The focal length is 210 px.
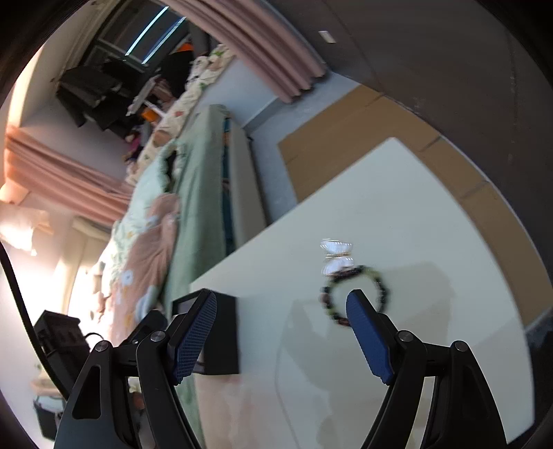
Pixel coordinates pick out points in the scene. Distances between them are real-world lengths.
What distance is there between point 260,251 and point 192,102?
4.963 ft

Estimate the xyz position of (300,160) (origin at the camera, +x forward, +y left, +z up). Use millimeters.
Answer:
(1033, -106, 395)

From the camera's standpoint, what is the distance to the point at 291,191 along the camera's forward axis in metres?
0.992

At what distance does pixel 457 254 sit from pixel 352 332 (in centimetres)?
11.9

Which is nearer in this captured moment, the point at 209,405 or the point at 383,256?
the point at 383,256

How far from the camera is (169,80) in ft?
4.003

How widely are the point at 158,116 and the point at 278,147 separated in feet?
3.562

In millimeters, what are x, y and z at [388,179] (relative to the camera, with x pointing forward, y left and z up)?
(205, -119, 64)

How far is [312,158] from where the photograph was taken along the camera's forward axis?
980mm

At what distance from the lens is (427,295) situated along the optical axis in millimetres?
143

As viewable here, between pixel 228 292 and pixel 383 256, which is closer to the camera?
pixel 383 256

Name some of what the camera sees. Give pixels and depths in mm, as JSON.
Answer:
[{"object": "white table", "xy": [431, 241], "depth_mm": 155}]

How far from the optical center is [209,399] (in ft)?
0.829

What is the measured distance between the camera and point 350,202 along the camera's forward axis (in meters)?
0.230

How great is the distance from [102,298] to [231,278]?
1.395 meters

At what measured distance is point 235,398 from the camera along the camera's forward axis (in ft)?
0.744

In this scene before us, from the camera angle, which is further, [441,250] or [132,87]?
[132,87]

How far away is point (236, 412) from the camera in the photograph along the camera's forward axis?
0.215 meters
